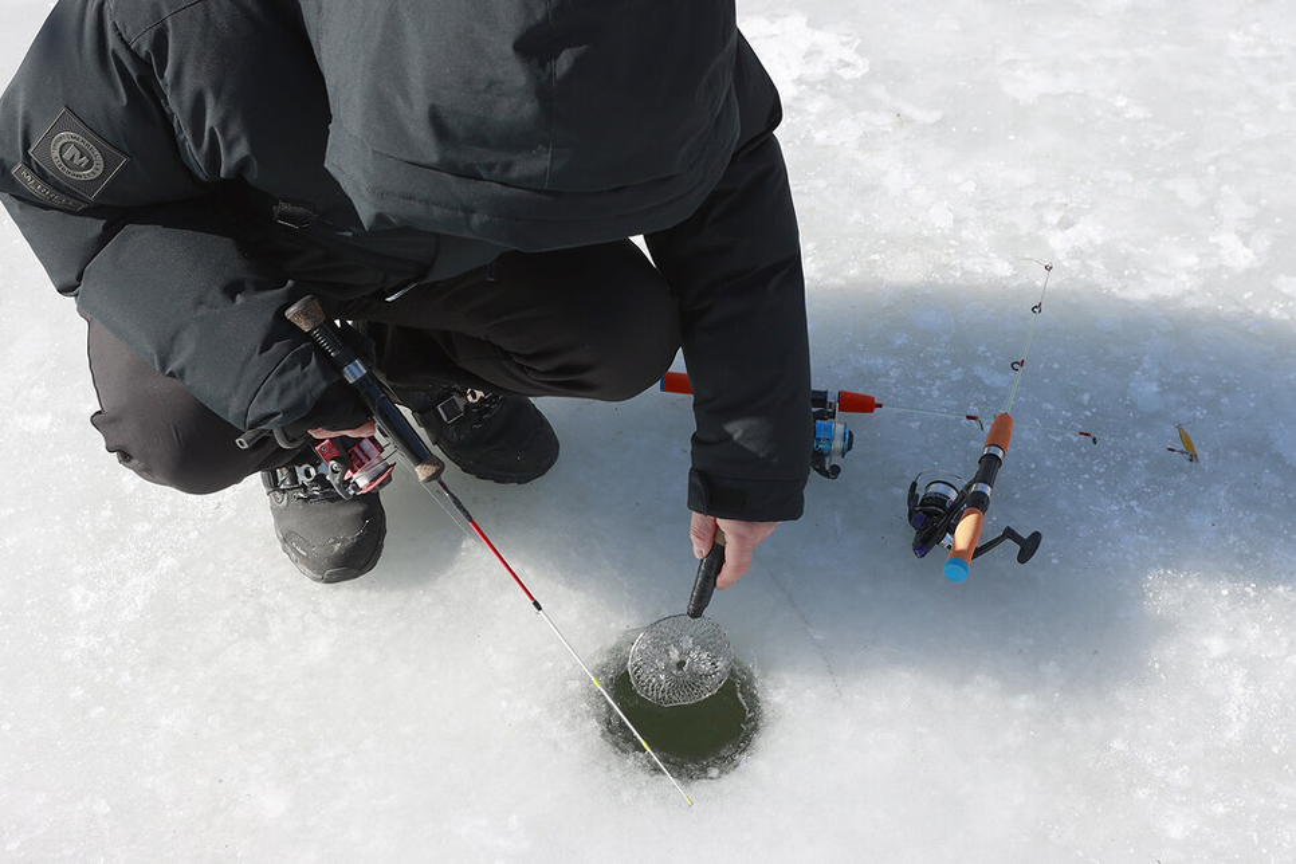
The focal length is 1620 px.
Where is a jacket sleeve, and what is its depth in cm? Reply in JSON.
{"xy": [743, 322], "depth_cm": 147.2}
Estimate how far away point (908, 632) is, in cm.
161.3
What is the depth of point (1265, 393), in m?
1.78
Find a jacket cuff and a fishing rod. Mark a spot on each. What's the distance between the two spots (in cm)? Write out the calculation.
Jacket cuff: pixel (746, 498), depth ~ 148.1 cm
Fishing rod: pixel (939, 494), depth ~ 164.3 cm
Offset in the image plane ~ 20.6 cm
Depth offset = 164.3 - 148.1 = 16.2 cm
Total distance = sqrt(offset in the image plane**2 + depth offset**2) = sqrt(20.6**2 + 16.2**2) = 26.2 cm
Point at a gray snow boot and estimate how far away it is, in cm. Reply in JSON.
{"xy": [491, 434], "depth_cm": 173.1}
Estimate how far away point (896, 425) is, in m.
1.78
